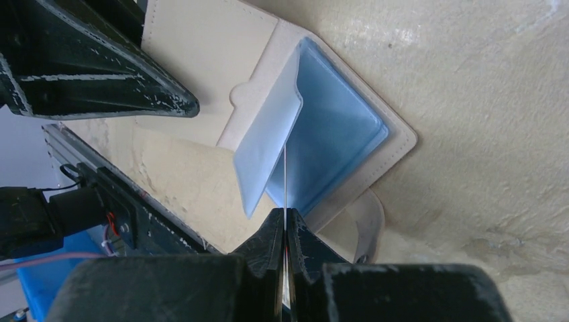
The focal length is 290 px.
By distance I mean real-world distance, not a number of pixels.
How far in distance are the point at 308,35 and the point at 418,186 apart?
0.326 ft

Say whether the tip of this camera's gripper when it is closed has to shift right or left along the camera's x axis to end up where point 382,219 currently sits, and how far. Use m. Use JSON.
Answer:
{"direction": "right", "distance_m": 0.053}

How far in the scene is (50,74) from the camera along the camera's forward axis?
0.14 meters

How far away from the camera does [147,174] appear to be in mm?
349

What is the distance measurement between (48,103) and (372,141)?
0.16 metres

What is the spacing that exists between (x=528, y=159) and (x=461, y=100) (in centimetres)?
3.5

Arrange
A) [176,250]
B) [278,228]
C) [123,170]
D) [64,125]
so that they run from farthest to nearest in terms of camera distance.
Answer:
[64,125] > [123,170] > [176,250] > [278,228]

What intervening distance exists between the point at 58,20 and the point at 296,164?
0.13m

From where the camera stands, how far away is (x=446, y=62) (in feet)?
0.41

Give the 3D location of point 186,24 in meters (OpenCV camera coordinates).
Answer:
(-0.053, -0.071, 0.147)

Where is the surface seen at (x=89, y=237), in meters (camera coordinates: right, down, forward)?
(-0.392, 0.141, 0.564)

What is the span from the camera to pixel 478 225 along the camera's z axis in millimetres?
132

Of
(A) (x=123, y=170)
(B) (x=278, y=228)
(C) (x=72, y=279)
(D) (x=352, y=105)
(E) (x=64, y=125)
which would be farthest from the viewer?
(E) (x=64, y=125)

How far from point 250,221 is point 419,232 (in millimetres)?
136

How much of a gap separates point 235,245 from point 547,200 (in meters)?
0.22

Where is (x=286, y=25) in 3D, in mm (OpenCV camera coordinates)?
(-2, -76, 159)

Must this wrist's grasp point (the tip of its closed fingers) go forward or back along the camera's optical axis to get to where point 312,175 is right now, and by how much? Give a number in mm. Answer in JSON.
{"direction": "forward", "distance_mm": 20}

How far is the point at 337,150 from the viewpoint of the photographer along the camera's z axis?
154 mm

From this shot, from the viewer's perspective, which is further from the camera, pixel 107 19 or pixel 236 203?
pixel 236 203

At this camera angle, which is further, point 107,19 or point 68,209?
point 68,209

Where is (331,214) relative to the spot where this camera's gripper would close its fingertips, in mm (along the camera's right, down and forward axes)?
(27, 4, 31)

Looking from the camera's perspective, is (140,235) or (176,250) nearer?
(176,250)

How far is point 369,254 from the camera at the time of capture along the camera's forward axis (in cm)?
16.3

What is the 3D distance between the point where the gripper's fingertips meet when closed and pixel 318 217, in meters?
0.04

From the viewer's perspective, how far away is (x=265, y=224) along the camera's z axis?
0.11 m

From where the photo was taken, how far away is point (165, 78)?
0.15 meters

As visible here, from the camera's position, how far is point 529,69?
0.11 meters
